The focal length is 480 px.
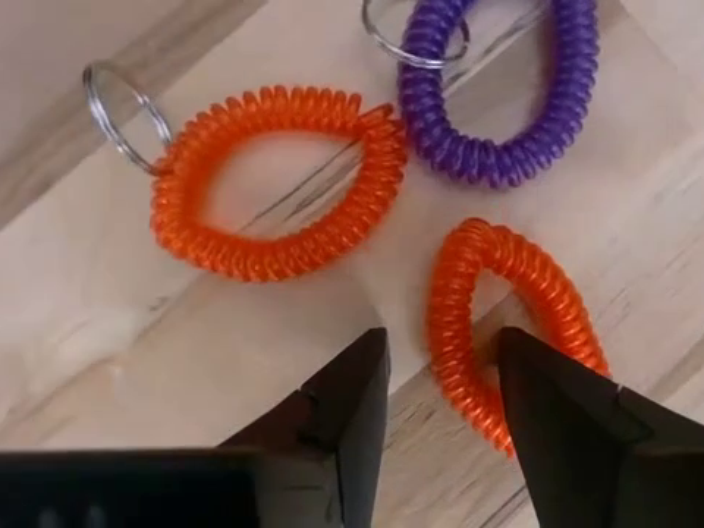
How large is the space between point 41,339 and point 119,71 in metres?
0.06

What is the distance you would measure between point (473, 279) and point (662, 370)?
0.156ft

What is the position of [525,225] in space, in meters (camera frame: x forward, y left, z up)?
(0.099, -0.037, 0.008)

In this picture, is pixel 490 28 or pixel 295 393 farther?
pixel 490 28

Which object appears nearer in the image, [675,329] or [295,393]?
[295,393]

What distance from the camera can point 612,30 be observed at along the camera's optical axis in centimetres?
9.6

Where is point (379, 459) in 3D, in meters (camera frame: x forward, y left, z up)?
(0.095, -0.006, -0.039)

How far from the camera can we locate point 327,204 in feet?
0.33

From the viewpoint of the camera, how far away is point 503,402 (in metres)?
0.10

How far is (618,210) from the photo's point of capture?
9.7 centimetres

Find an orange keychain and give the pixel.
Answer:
(451, 319)

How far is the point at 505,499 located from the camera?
0.332 feet

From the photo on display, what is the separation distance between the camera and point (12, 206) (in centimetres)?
10.8

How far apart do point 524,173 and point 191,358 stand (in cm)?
8.0

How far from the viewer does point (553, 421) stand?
7.4 cm

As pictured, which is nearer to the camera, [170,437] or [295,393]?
[295,393]

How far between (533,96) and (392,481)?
88 millimetres

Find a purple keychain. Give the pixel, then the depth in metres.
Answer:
[506,90], 0.098 metres

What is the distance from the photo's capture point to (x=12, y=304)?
0.11 metres
